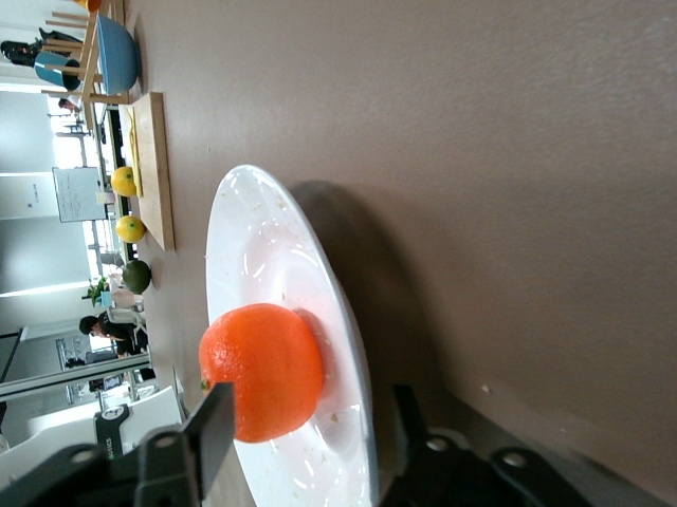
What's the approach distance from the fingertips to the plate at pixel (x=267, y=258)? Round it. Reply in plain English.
0.11 m or so.
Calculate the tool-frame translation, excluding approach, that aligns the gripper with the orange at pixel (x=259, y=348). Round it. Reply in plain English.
Needs 0.03 m to the left and 0.01 m up to point at the orange at pixel (x=259, y=348).
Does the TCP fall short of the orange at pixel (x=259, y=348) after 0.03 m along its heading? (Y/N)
Y.
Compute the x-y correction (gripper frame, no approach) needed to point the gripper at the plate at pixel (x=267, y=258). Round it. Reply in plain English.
To line the gripper up with the plate at pixel (x=267, y=258) in its own frame, it should move 0.04 m to the left and 0.05 m up.
